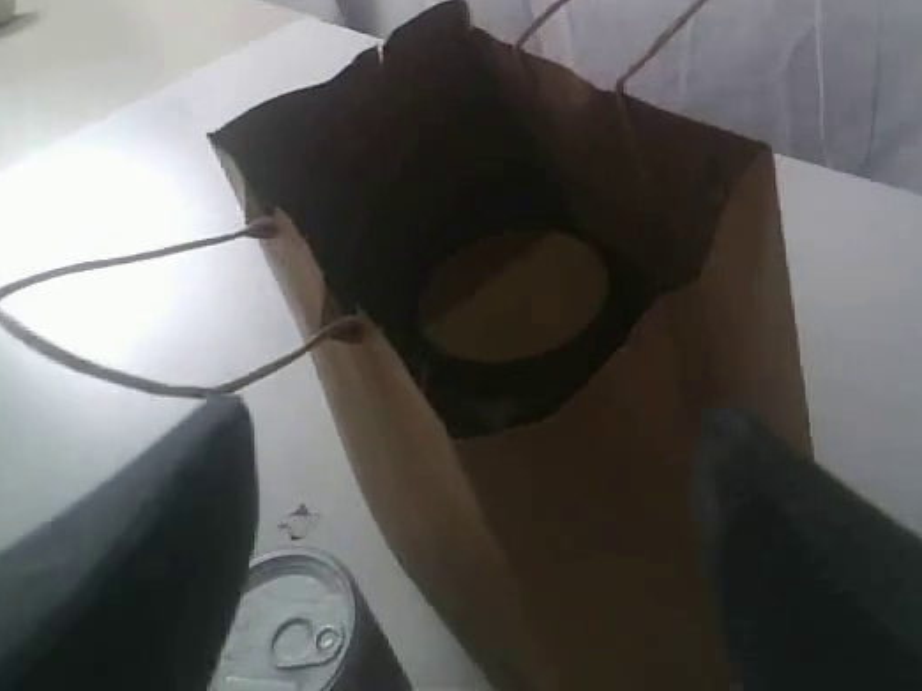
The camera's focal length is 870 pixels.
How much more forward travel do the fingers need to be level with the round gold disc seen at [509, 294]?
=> approximately 274 mm
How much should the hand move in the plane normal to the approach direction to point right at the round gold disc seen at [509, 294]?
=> 21 mm right / 101 mm down
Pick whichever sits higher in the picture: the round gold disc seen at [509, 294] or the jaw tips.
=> the round gold disc seen at [509, 294]
